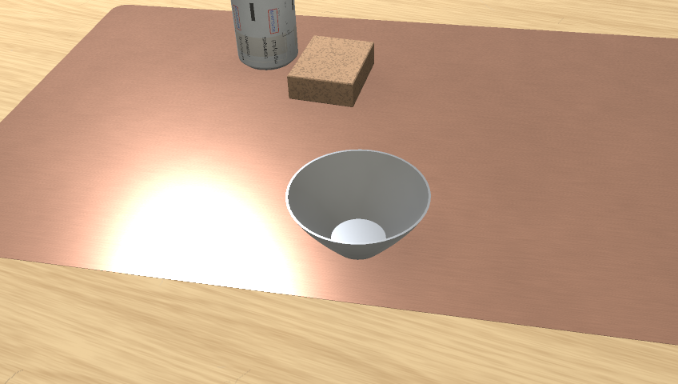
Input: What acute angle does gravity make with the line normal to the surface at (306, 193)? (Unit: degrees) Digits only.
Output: 58
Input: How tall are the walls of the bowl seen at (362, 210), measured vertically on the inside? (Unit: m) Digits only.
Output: 0.037
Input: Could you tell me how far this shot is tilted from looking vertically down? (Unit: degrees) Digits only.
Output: 49
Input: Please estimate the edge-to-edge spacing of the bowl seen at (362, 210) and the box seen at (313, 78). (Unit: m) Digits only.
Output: 0.109
